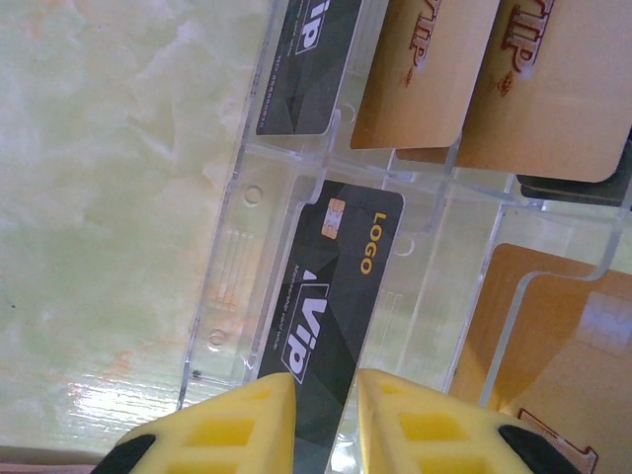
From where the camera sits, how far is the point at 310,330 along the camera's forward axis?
0.380 ft

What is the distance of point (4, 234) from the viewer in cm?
14.7

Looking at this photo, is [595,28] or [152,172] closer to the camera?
[595,28]

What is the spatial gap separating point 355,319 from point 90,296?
11.4cm

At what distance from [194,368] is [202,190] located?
0.247 ft

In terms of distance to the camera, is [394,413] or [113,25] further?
[113,25]

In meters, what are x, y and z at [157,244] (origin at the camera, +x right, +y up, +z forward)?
(-0.065, -0.003, 0.154)

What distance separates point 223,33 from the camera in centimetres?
14.6

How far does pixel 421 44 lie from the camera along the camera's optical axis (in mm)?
105

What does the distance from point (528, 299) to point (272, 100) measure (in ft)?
0.350

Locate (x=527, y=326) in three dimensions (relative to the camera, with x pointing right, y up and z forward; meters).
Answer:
(0.047, -0.020, 0.086)

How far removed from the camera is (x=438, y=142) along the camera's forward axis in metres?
0.090

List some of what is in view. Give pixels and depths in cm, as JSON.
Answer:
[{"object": "black card", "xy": [336, 286], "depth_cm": 10.9}]

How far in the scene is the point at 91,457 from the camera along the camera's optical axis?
162mm

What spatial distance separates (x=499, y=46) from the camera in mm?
93

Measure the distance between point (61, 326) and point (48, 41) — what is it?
109 mm

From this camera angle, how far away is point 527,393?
0.276ft
